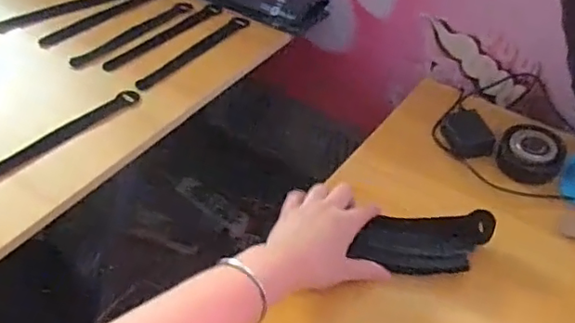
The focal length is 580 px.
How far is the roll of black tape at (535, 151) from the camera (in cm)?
63.8
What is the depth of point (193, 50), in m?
0.732
